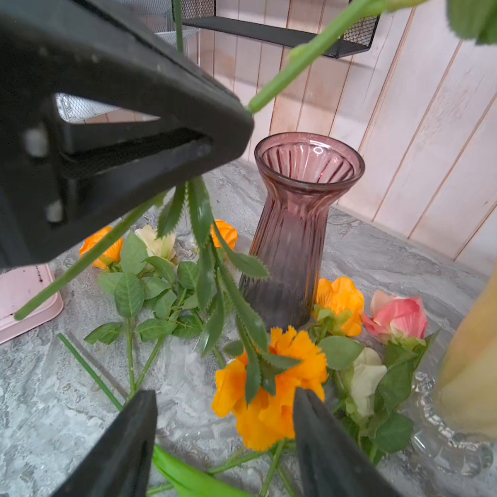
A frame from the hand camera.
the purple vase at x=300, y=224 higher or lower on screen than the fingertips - Higher
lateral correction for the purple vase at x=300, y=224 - Right
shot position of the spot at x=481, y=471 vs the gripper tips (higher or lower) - Lower
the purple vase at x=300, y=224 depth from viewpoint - 0.272 m
